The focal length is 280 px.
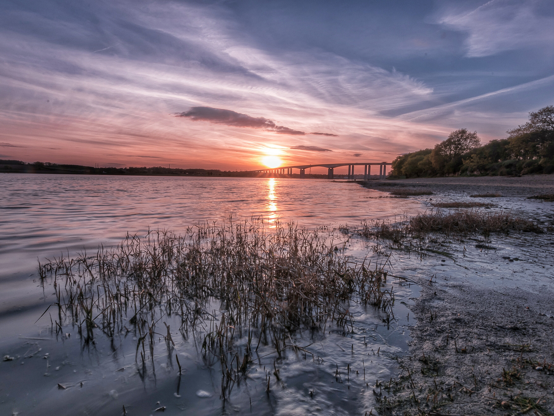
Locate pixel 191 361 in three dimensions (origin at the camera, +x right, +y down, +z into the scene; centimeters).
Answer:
(-103, 186, 343)

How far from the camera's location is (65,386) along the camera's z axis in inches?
122

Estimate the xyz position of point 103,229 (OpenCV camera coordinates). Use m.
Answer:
(-7.50, 0.95, 12.42)

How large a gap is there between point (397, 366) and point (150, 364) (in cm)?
292

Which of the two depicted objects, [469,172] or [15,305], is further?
[469,172]

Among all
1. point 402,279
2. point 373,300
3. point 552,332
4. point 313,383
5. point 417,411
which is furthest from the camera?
point 402,279

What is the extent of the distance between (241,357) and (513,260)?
7.53 m

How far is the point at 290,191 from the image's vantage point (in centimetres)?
5410

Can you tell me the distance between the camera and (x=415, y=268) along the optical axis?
6764 millimetres

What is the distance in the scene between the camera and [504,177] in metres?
49.7

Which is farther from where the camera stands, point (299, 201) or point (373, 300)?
point (299, 201)

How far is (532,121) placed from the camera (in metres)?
57.1

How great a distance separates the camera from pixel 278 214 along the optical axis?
1874 centimetres

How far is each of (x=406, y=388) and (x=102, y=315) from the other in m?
4.27

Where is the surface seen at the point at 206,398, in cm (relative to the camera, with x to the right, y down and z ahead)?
(-72, 195, 289)

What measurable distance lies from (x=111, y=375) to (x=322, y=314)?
9.23 feet

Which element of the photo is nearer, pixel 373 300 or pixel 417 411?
pixel 417 411

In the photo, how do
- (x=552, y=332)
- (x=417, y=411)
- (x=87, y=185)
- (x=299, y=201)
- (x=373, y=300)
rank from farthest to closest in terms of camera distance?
(x=87, y=185) > (x=299, y=201) > (x=373, y=300) > (x=552, y=332) > (x=417, y=411)

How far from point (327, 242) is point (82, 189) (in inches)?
1789

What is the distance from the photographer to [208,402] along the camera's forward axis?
2841 millimetres

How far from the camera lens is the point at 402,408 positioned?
261 cm

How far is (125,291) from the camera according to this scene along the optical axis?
15.8 feet

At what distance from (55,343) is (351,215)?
50.0ft
